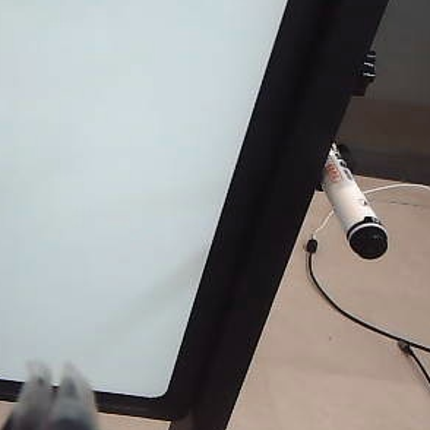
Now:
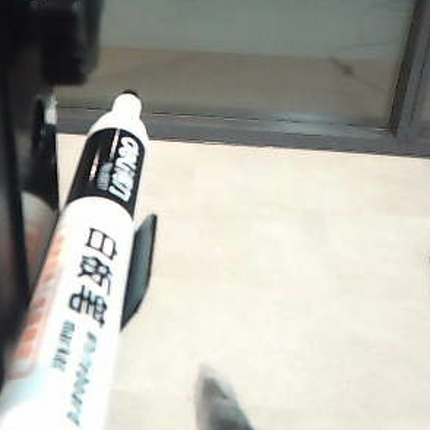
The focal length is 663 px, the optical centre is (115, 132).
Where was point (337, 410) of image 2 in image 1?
hidden
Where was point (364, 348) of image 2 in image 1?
hidden
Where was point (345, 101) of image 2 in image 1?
hidden
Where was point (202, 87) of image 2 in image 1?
hidden
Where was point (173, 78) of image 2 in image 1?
hidden
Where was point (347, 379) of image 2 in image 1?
hidden
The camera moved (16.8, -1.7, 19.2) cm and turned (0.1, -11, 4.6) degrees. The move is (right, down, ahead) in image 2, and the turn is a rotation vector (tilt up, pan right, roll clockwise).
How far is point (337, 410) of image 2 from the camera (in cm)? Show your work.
Same point in image 1: hidden, so can't triangulate
Depth ≈ 103.0 cm
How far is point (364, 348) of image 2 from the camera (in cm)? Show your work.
Same point in image 1: hidden, so can't triangulate
Depth ≈ 113.8 cm
